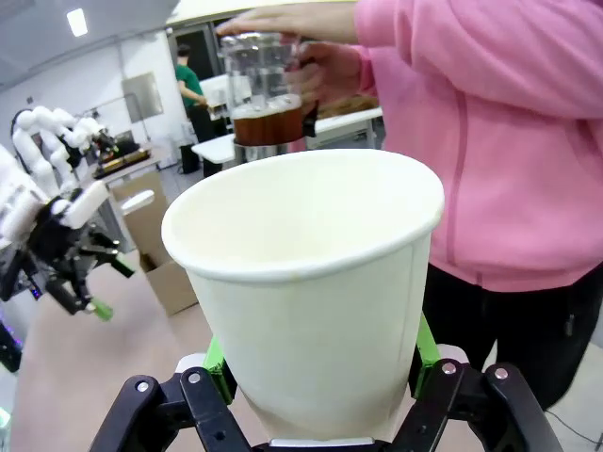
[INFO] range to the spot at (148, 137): 18.8 feet
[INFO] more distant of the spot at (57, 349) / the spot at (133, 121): the spot at (133, 121)
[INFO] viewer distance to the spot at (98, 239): 1.5 feet
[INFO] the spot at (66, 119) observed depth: 6.2 feet
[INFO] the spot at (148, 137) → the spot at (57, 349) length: 19.9 feet
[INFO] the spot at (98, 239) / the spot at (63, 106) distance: 20.0 feet
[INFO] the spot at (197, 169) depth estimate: 16.2 feet
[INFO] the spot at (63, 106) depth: 15.3 feet
